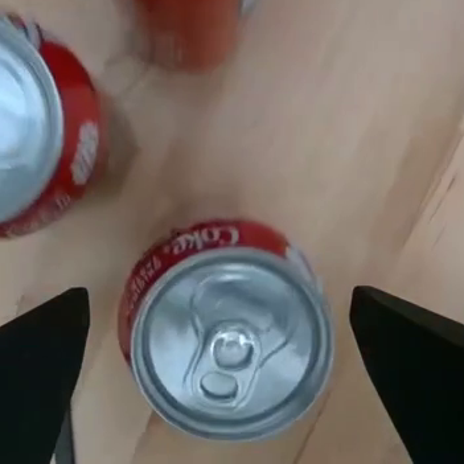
The move that takes the tool tip to the Coke can @ (189, 16), in its own frame, is 9 mm to the left, 72 mm up and 63 mm forward.
